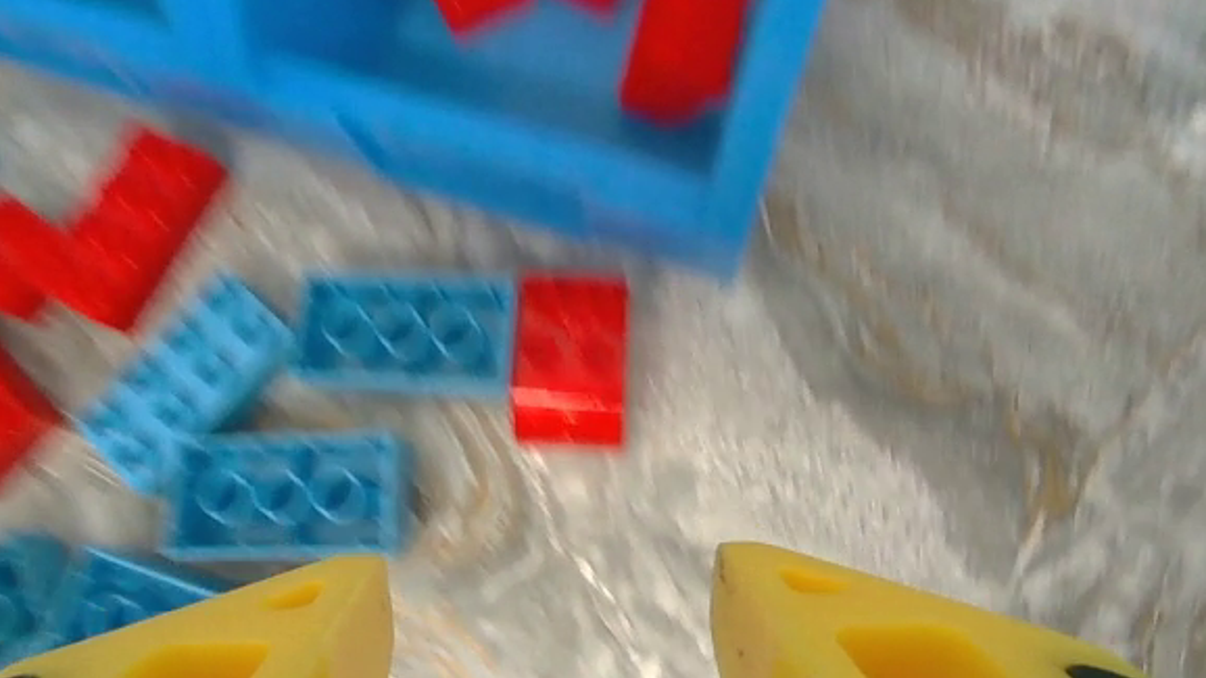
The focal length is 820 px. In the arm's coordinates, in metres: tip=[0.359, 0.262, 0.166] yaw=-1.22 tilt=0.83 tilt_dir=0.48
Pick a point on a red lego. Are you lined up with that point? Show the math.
Red lego: at (570, 357)
Spot straight below the gripper: (621, 597)
Offset right in the picture ~ -0.010 m
Offset up in the picture ~ 0.063 m
Picture right, in the arm's axes = (cos(yaw), sin(yaw)) = (cos(-1.22), sin(-1.22)) = (0.344, -0.939)
Picture up, in the arm's axes = (-sin(yaw), cos(yaw)) = (0.939, 0.344)
Move = offset right * picture right + offset up * picture up = -0.010 * (0.344, -0.939) + 0.063 * (0.939, 0.344) = (0.056, 0.031) m
Target = tip + move = (0.359, 0.262) + (0.056, 0.031) = (0.415, 0.293) m
Length of the move = sqrt(0.056**2 + 0.031**2) = 0.064 m
Lined up (within 0.02 m)? 0.064 >= 0.02, so no
